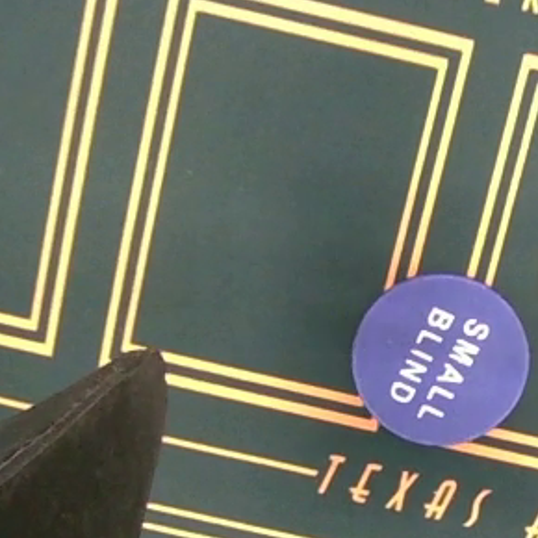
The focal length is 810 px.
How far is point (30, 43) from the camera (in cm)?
20.8
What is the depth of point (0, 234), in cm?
21.6
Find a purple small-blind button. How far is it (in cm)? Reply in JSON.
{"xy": [442, 338], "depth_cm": 21.6}
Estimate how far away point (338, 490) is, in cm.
22.7
